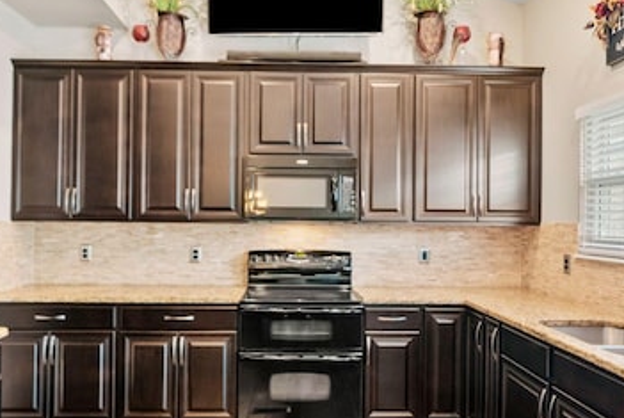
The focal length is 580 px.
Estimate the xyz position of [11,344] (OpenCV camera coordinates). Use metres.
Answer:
(-1.79, 0.81, 3.41)

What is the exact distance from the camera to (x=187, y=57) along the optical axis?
4066mm

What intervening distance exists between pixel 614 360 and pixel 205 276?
2.74 metres

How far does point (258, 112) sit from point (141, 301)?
4.60 ft

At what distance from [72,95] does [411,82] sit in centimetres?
222

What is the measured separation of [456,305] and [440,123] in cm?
120

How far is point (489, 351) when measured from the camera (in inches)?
126

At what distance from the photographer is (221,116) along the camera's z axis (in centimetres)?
377

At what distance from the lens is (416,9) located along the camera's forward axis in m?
3.99

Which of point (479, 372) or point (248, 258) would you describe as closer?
point (479, 372)

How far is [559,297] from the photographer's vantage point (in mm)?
3677

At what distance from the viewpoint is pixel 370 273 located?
13.6 feet

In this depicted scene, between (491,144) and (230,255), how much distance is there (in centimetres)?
195

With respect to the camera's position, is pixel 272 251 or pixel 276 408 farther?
pixel 272 251

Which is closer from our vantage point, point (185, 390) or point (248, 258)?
point (185, 390)

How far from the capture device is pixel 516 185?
393 centimetres

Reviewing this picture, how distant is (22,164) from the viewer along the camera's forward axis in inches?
145

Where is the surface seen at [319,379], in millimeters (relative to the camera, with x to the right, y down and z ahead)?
(40, 1013, 3429)

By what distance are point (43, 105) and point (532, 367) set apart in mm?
3246

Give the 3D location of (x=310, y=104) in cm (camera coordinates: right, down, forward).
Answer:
(-1, -69, 381)

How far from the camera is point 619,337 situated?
2.81 meters
